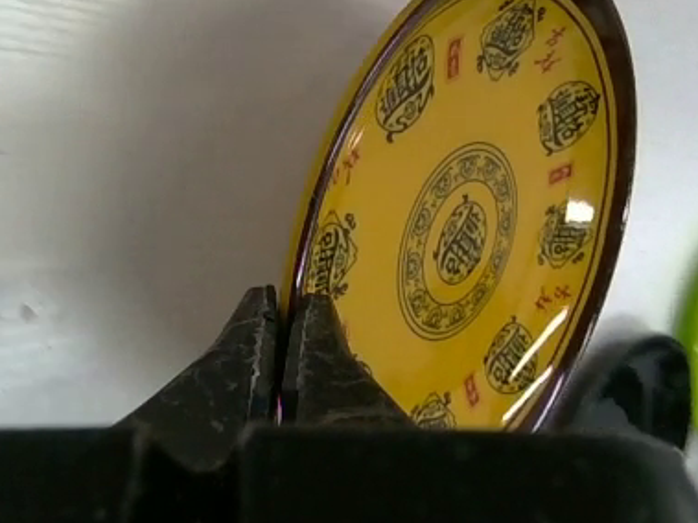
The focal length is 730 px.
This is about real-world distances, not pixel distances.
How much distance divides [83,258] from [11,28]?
0.057 metres

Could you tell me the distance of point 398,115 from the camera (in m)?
0.168

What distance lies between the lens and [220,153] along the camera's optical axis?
0.656ft

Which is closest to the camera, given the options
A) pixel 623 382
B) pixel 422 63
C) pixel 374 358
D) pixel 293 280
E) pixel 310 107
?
pixel 293 280

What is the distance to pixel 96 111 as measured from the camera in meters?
0.173

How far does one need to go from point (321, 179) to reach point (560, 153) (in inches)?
4.40

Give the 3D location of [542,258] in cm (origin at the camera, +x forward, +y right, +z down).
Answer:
(23.3, 6.1, -0.1)

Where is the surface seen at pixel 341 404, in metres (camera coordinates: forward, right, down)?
(0.088, -0.001, 0.017)

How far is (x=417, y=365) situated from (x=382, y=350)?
18mm

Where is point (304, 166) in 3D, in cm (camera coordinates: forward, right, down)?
(22.2, -1.4, -2.9)

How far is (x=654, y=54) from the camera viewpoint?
35.6 cm

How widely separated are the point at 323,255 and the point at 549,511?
0.416 ft

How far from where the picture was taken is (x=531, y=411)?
23.4 centimetres

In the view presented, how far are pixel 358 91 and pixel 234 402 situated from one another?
7.6 centimetres

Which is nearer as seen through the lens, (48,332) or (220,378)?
(220,378)

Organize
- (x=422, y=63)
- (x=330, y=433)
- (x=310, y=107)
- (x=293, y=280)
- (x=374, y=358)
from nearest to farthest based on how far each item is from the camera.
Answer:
(x=330, y=433) → (x=293, y=280) → (x=422, y=63) → (x=374, y=358) → (x=310, y=107)

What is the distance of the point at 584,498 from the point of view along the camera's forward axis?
3.3cm

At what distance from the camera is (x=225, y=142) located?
0.658 ft

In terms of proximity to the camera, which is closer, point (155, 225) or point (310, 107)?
point (155, 225)

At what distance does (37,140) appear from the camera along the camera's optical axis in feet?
0.543

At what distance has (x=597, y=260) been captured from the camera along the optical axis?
0.785 ft

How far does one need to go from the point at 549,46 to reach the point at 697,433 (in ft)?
1.295

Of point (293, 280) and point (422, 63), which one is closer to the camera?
point (293, 280)
